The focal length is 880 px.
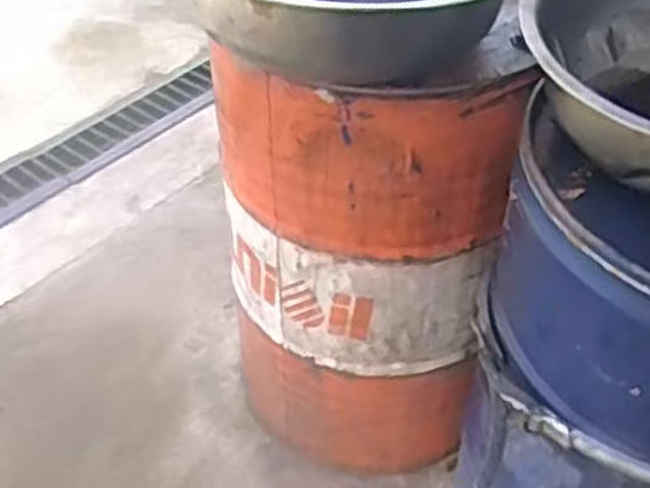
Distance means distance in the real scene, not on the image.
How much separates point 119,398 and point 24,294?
0.362 meters

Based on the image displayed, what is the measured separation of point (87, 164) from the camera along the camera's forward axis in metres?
2.289

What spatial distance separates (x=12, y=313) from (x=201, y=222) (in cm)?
47.1

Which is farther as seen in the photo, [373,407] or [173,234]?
[173,234]

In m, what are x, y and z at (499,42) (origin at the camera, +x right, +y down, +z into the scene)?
(0.234, -0.269, 1.158)

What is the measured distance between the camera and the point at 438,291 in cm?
136.2

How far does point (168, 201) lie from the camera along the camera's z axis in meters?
2.197

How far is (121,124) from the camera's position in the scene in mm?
2431

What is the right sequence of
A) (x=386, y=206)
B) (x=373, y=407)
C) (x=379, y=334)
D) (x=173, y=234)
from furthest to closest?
(x=173, y=234) > (x=373, y=407) > (x=379, y=334) > (x=386, y=206)

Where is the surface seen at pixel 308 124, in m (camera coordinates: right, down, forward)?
(-0.023, -0.160, 1.166)

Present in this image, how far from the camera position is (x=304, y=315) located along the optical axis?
1.428 meters

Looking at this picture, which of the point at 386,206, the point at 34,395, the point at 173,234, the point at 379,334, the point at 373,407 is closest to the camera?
the point at 386,206

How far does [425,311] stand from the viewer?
1384mm

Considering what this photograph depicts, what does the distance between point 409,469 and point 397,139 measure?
77.9 cm

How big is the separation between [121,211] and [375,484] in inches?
37.50

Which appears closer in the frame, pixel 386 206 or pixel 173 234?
pixel 386 206

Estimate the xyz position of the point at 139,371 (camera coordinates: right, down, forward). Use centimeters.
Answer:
(-38.8, 26.5, 186.0)

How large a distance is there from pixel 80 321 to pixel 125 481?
39.4cm

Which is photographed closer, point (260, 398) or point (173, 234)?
point (260, 398)

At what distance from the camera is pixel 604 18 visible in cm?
115.4

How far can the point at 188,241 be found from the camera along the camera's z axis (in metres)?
2.082

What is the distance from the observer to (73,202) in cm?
219.4

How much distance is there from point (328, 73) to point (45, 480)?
1.051 meters
